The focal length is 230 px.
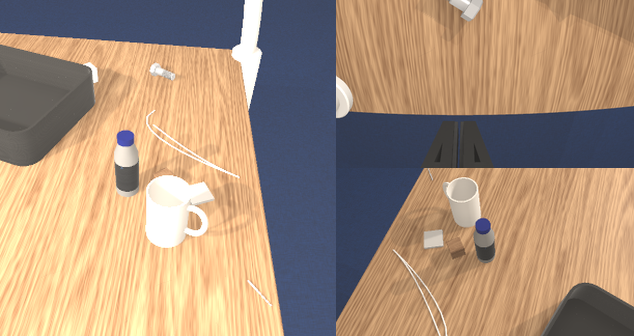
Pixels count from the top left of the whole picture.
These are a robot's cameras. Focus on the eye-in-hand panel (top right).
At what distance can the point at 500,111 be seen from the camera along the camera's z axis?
0.410m

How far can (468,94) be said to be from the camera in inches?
15.29

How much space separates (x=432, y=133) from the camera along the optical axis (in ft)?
5.016

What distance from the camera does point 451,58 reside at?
1.162ft

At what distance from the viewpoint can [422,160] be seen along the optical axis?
5.471 feet

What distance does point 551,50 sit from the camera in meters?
0.355

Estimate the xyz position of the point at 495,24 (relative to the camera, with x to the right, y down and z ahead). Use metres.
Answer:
(0.016, -0.087, 0.330)

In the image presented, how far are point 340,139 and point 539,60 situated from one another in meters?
1.793

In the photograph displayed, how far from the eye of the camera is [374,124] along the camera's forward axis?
1477mm

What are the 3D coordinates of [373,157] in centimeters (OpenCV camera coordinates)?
(-89.0, 60.8, 165.4)

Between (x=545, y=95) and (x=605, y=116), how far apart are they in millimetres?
1405

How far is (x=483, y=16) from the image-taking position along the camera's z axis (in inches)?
12.72

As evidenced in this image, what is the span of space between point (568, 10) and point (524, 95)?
162 millimetres

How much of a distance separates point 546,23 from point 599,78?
153mm

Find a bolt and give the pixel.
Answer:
(458, 0)
